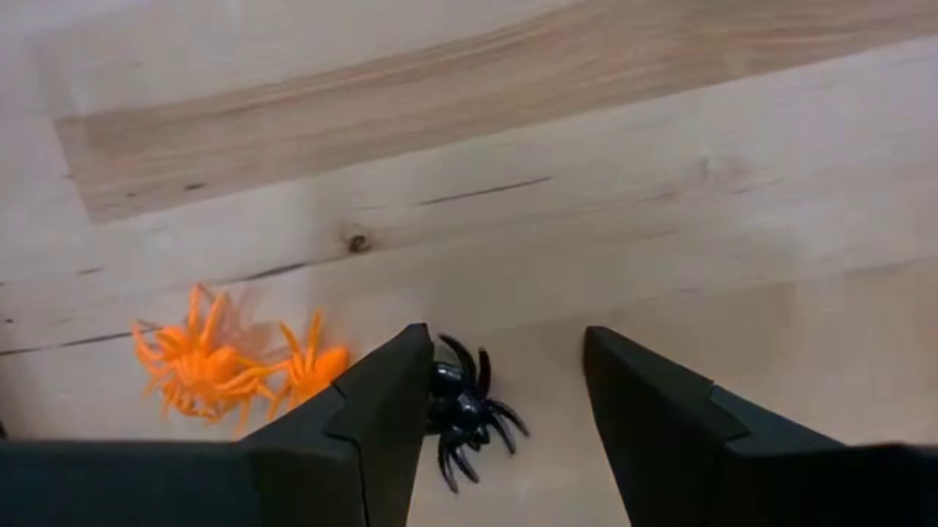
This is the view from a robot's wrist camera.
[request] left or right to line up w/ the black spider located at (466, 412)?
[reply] Left.
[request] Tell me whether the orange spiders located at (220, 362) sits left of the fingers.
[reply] Yes.
